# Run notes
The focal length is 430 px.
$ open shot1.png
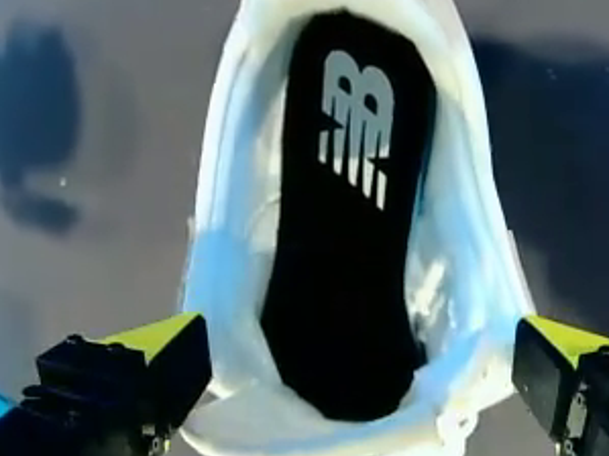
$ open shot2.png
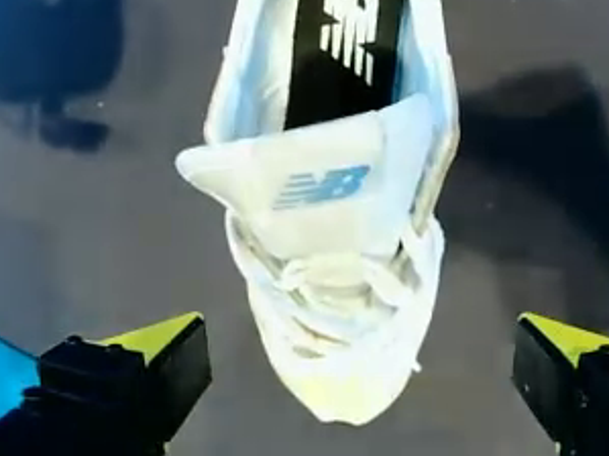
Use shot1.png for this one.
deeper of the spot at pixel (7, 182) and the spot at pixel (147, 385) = the spot at pixel (7, 182)
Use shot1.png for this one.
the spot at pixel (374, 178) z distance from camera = 160 mm
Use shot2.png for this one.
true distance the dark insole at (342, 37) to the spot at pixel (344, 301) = 127 mm
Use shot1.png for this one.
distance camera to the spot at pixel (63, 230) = 255 mm
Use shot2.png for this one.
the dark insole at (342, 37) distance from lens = 198 mm
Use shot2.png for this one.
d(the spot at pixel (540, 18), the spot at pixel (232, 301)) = 270 mm
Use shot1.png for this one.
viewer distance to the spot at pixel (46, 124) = 236 mm
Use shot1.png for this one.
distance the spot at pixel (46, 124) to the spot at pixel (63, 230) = 69 mm
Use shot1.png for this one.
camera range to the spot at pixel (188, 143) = 221 mm
